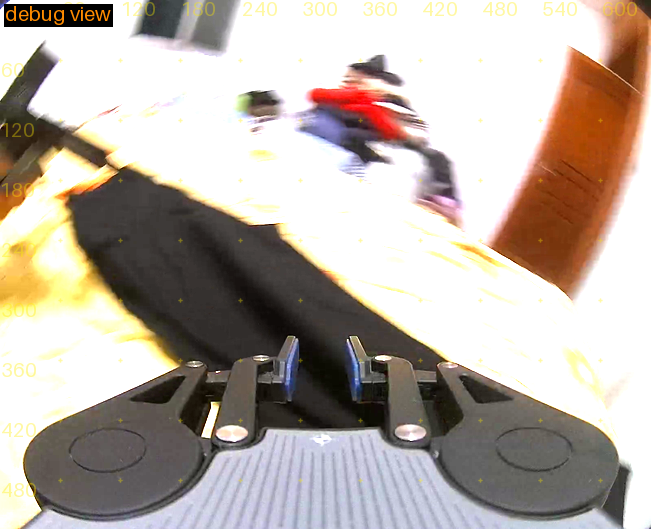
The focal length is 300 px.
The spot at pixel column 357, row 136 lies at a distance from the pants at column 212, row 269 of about 1708 millimeters.
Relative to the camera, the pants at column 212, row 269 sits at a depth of 290 millimeters.
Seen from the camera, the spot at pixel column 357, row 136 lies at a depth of 1739 millimeters.
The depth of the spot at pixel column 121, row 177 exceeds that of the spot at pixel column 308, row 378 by 169 millimeters.
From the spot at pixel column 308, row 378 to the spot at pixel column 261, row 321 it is 67 millimeters.
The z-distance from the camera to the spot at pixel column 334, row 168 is 1036 millimeters.
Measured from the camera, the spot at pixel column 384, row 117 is 1780 millimeters away.
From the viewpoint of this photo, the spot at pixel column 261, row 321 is 253 millimeters away.
